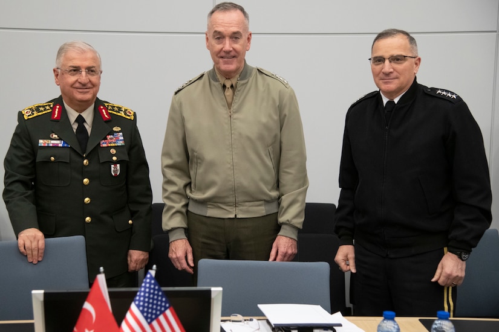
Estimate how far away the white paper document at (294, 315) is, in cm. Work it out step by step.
Opposite edges: (257, 305), (341, 325)
Real size ≈ 28.8 cm
Size in the image = √((341 − 257)² + (325 − 305)²) = 86 px
Focal length ≈ 550 px
Distance = focal length × real size ÷ size in the image = 550 × 28.8 ÷ 86 = 184.2 cm
